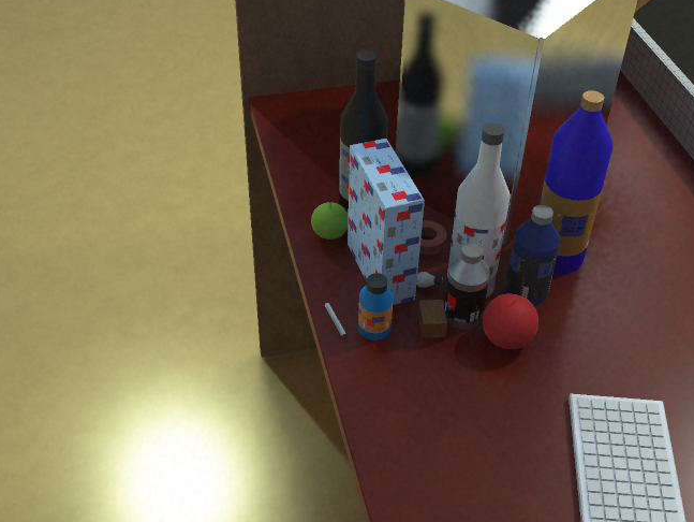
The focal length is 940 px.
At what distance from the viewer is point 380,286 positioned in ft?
4.383

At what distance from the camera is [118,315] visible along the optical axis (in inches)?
97.83

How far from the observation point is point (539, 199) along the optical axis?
156.9cm

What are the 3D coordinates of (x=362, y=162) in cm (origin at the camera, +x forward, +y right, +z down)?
(137.1, 2.2, -14.4)

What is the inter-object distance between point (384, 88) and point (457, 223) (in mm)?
585

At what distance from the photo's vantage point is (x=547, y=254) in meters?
1.377

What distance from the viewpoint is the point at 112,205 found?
9.185ft

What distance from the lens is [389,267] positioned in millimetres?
1385

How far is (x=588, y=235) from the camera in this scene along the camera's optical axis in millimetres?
1466

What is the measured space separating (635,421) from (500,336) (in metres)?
0.217

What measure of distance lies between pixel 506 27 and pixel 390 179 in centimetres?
26.8

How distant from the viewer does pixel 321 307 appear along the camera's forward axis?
1441 millimetres

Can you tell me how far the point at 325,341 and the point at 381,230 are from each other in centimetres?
18.8

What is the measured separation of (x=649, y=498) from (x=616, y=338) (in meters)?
0.285

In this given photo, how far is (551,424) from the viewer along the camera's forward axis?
1.290m

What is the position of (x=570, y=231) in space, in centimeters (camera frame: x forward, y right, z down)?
(143.8, 34.4, -4.5)

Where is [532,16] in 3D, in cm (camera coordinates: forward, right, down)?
(132.0, 26.4, -34.7)

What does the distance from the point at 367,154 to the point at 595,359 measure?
0.453 meters
